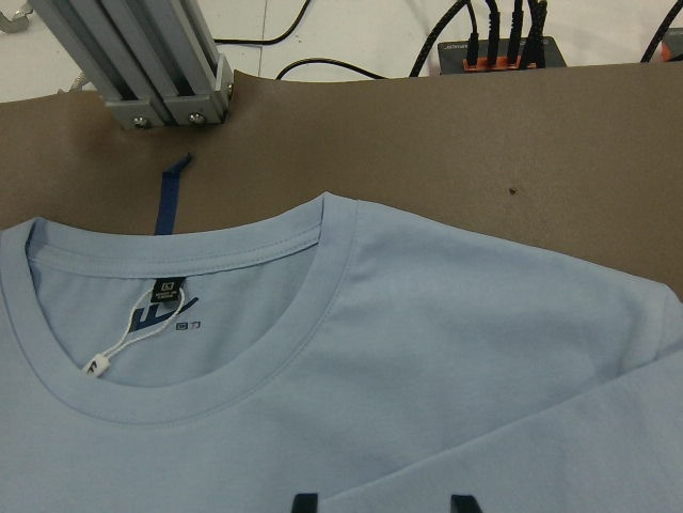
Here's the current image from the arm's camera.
### How far is it from the surface at 395,284 over to the surface at 667,429 (m)? Roughly is fine. Format: JSON
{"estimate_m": 0.13}

### Which has the lower depth value, the surface at 620,495 or the surface at 247,267? Format: JSON
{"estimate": "surface at 620,495"}

### How far does the camera sit from the surface at 153,472 (m)? Roughly is fine. Format: JSON
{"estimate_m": 0.22}

### How far into the scene is the surface at 320,58, counting from the camera (m)? Roughly is fine. Format: JSON
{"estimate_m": 0.44}

### Estimate depth: the surface at 667,429. [m] Roughly is fine. Format: JSON
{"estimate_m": 0.21}

### how far is it the surface at 273,390 to the surface at 153,472
[m] Roughly is fine. Format: JSON
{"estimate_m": 0.06}

